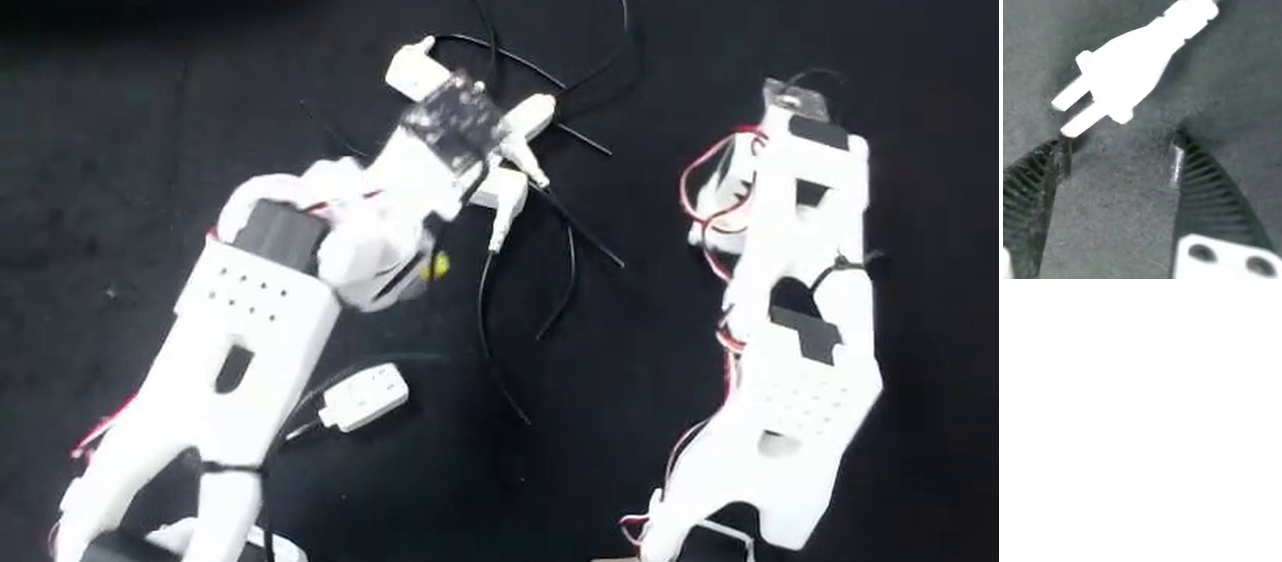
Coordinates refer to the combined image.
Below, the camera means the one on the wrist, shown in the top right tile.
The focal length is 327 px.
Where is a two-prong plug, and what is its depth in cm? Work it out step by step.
Pixel: (1131, 70)
Opposite edges: (1065, 134), (1173, 3)
Size in the image = sqrt((1173 - 1065)**2 + (134 - 3)**2) = 170 px
Actual size ~ 5.2 cm
Depth = focal length * actual size / size in the image = 327 * 5.2 / 170 = 10.0 cm
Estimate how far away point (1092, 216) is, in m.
0.144
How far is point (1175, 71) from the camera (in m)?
0.107
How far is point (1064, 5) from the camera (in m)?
0.097
